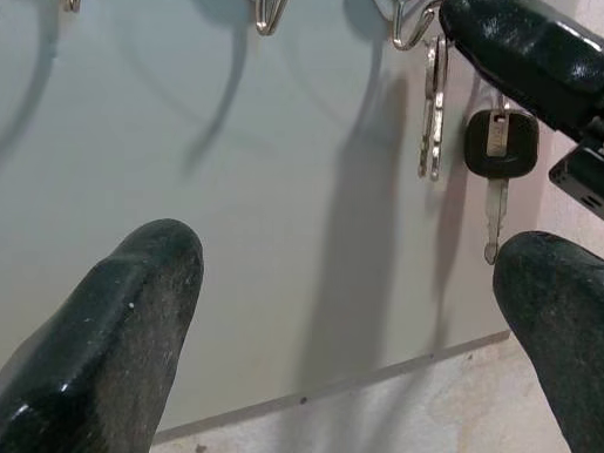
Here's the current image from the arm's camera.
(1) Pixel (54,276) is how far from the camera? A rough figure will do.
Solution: Roughly 16 cm
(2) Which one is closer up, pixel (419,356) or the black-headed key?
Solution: The black-headed key
